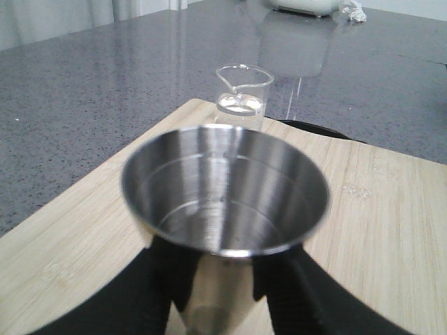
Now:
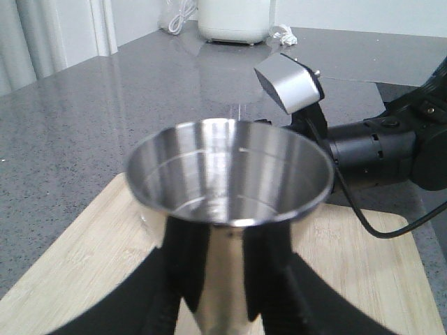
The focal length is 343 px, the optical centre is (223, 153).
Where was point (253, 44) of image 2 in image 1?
[320, 16]
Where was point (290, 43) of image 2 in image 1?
[358, 20]
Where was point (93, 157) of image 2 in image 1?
[166, 87]
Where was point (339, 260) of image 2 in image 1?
[396, 192]
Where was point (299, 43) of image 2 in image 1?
[368, 21]
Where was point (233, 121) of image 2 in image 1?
moved
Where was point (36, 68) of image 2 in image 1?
[114, 12]
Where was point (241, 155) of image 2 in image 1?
moved
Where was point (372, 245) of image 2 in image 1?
[429, 186]
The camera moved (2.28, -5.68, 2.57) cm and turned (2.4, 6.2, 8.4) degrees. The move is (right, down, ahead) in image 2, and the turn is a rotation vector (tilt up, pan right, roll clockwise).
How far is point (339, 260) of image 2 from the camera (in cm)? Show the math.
Same point in image 1: (396, 192)
Lens distortion: small
Without the rotation = (396, 192) rotated by (-2.4, -6.2, -8.4) degrees = (357, 182)
Shift in y = 182 - 260 = -78 px
Pixels from centre = 182 - 153 = 29 px
Depth = (focal length × move down - pixels from centre × move ahead) / shift = (343 × (-5.68) - 29 × 2.57) / (-78) = (-1948.24 - 74.53) / (-78) = -2022.77 / (-78) = 25.9 cm
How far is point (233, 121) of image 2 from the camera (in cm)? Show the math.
Same point in image 1: it moved, so can't triangulate
Depth ≈ 10.2 cm
